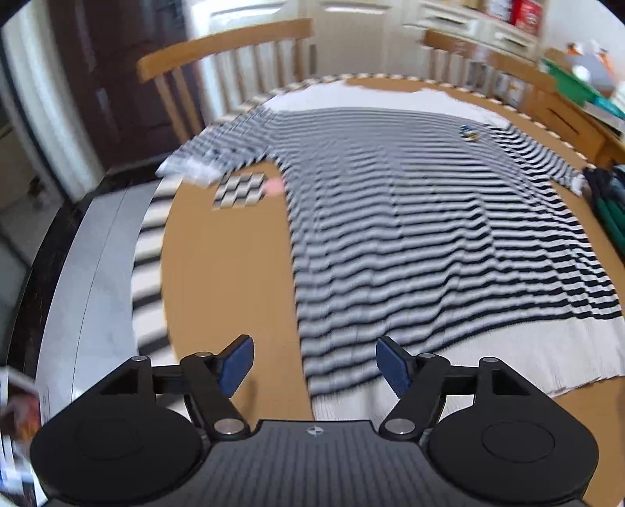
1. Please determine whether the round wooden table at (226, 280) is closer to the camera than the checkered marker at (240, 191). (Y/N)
Y
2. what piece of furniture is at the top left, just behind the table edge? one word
chair
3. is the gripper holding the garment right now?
no, the jaws are open and empty
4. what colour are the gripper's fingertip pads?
dark blue
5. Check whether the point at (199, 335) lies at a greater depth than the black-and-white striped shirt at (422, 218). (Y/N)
N
